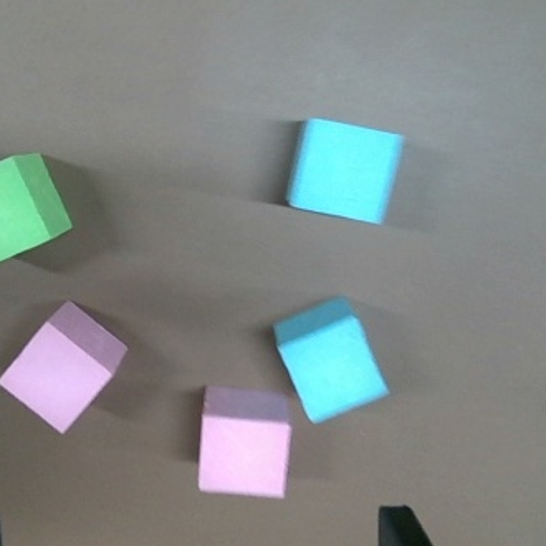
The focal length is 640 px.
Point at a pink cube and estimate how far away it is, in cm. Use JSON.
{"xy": [73, 354], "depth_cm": 44.7}
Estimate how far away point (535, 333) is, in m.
0.50
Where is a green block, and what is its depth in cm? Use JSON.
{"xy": [7, 209], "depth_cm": 42.7}
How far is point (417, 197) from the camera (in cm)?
47.8
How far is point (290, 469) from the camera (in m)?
0.53
